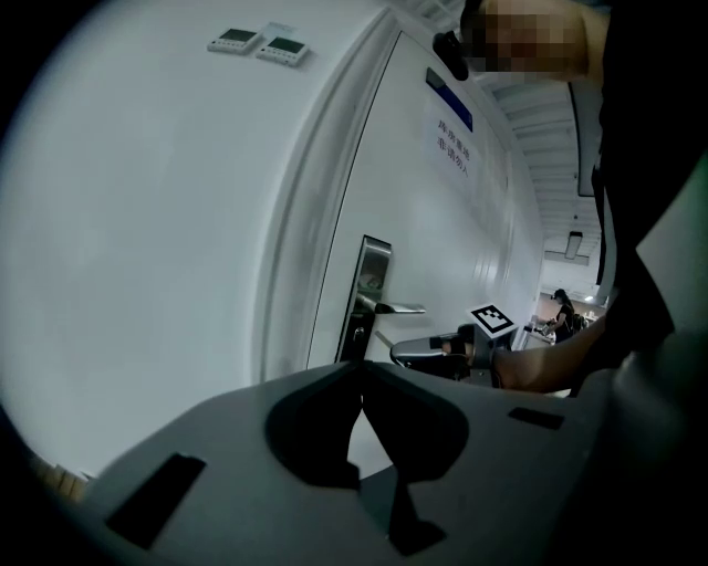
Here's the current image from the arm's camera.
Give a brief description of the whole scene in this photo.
A fisheye view shows a white wall and a closed white door with a handle and printed signs. A person in dark clothing stands close by on the right, with a hand in a device carrying a black-and-white square marker. Another person wearing a cap is visible in the background, and dark gripper parts fill the bottom of the view.
Point 388,138: more than 10 cm from the lens or not?
yes
Need depth of point 362,308 from the camera. Answer in centimetres. Digits only.
34.0
distance from camera to point 284,279 in centimetres? Digits only.
23.8
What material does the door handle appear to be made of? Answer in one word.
Metal
Can you tell how far the lock plate @ 371,289 is from the camera in centimetres? Digits only.
34.2
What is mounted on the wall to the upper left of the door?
Two small white panels with screens
